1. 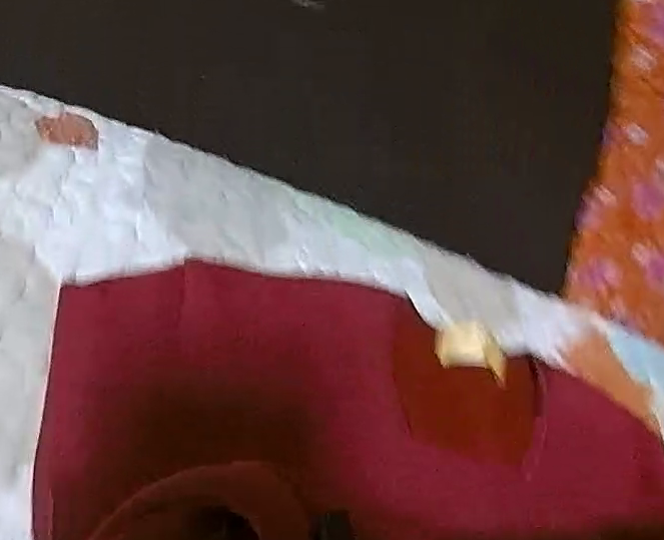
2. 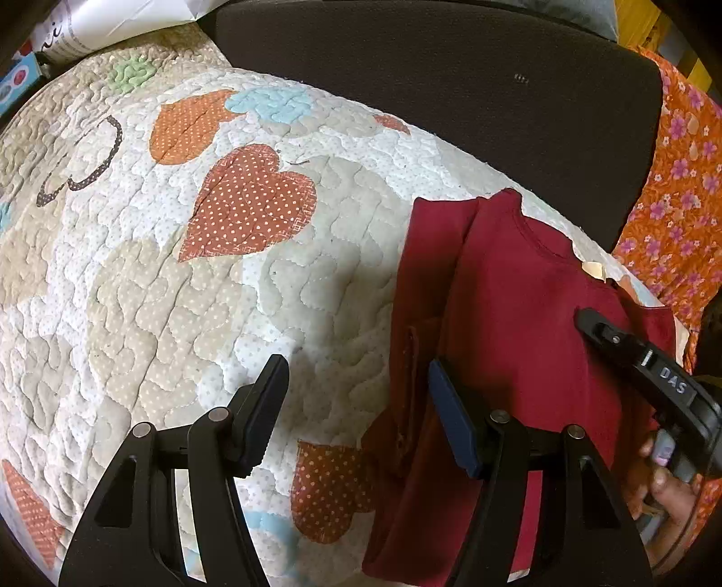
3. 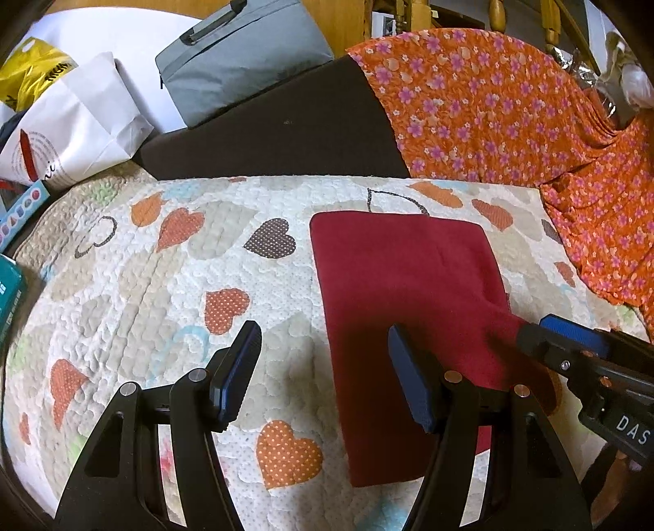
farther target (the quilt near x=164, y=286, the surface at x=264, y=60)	The surface at x=264, y=60
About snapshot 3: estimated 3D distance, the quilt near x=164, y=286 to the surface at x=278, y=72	447 millimeters
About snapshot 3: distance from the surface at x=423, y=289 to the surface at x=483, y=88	469 millimeters
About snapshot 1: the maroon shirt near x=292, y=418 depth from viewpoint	254 millimeters
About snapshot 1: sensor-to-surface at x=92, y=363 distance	225 millimeters
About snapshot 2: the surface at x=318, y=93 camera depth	238 millimeters
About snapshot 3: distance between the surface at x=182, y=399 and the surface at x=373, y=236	224 millimeters
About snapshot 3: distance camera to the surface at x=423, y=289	203 millimeters
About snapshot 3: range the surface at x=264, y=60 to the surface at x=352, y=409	574 millimeters
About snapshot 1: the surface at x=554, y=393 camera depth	334 millimeters
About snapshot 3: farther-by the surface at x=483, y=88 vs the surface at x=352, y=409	180 millimeters
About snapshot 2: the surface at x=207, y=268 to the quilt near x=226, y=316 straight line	31 millimeters
